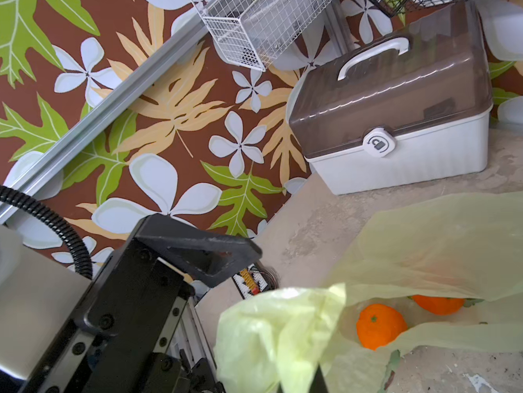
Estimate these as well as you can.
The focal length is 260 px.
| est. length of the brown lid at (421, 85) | 30.5 centimetres |
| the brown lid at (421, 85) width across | 17.7 centimetres |
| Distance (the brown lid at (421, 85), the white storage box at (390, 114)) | 5.8 centimetres |
